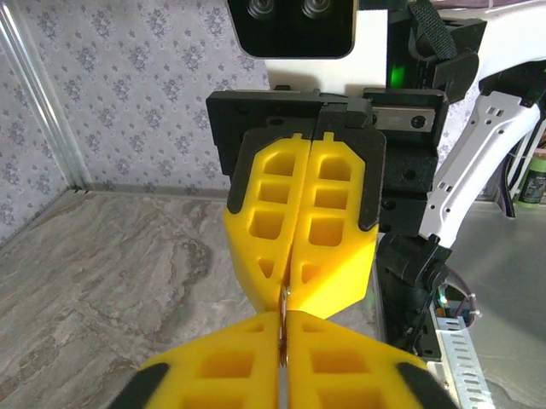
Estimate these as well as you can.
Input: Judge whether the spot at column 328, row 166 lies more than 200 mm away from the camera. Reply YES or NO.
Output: NO.
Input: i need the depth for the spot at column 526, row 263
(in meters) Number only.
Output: 0.583
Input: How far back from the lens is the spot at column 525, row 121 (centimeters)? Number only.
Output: 37.5
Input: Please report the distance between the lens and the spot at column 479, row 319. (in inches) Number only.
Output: 19.6
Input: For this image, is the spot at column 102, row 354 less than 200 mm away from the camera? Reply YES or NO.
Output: NO.
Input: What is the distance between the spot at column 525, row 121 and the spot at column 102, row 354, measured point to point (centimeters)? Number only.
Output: 61.9
